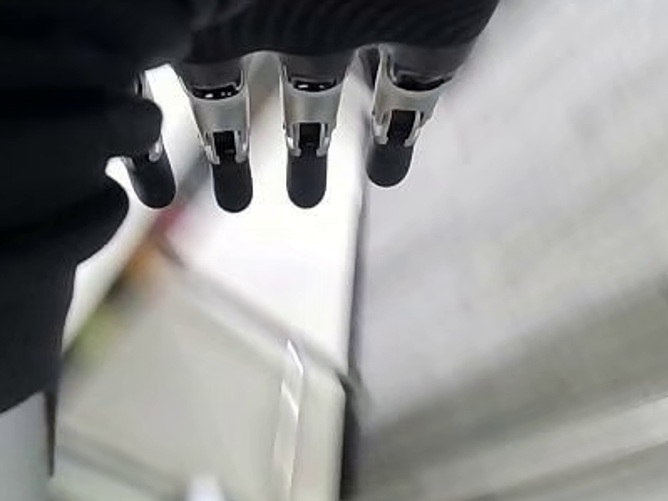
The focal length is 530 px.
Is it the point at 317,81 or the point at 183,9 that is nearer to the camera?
the point at 183,9

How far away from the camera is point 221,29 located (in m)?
0.082

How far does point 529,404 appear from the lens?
38.56 inches

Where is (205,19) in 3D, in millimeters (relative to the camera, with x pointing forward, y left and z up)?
(64, 16, 28)

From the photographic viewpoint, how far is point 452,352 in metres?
1.201

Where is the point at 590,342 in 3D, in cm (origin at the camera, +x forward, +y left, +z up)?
(95.9, -43.2, -16.0)

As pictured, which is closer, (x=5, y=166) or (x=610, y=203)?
(x=5, y=166)

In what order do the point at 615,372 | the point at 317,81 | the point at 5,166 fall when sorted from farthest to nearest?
the point at 615,372 → the point at 317,81 → the point at 5,166

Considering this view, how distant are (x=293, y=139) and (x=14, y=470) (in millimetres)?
119

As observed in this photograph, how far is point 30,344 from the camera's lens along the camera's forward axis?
0.059 m

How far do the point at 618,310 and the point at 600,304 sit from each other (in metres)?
0.036

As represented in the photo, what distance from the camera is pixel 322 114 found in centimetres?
14.6

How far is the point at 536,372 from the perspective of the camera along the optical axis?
1.004m

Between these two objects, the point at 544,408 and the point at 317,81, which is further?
the point at 544,408

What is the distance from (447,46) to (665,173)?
3.623 feet

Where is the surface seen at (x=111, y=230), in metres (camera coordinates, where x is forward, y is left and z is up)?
(0.061, 0.027, 0.002)

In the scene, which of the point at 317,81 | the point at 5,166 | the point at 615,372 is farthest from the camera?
the point at 615,372

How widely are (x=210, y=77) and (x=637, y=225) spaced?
106.4 cm

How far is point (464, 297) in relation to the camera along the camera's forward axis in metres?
1.275

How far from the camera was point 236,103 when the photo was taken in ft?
0.465

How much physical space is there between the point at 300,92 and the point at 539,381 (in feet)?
3.202

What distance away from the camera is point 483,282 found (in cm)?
125.4
